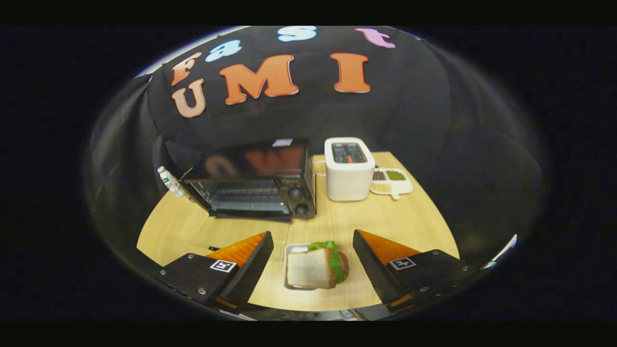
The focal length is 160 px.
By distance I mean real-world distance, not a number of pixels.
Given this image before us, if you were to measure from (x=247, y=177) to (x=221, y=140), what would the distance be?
0.641 metres

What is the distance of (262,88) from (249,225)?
635 millimetres

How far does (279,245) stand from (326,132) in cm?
58.6

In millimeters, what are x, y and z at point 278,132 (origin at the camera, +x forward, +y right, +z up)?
(720, -167, 261)

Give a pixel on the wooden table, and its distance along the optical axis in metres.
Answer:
(410, 221), 0.360 metres

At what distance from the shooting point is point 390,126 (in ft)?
2.164

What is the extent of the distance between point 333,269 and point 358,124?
0.672 metres

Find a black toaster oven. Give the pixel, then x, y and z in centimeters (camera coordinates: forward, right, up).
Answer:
(255, 166), at (32.5, -12.5, 3.3)

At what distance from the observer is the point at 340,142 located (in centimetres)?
46.3

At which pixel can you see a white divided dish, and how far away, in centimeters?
(393, 182), 46.5 centimeters

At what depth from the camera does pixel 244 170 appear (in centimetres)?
31.3

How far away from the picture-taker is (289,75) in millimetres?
525

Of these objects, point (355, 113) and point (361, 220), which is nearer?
point (361, 220)

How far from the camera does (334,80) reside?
21.13 inches

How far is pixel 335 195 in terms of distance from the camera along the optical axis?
434mm

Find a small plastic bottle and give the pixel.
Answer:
[169, 181]

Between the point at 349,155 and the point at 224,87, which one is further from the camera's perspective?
the point at 224,87

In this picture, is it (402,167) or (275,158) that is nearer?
(275,158)

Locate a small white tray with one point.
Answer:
[290,250]

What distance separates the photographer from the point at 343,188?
0.407 metres

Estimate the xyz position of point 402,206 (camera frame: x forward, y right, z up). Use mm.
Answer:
(408, 266, -90)

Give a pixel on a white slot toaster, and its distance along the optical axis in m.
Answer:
(349, 171), 0.360 m

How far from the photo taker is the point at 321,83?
0.551 metres
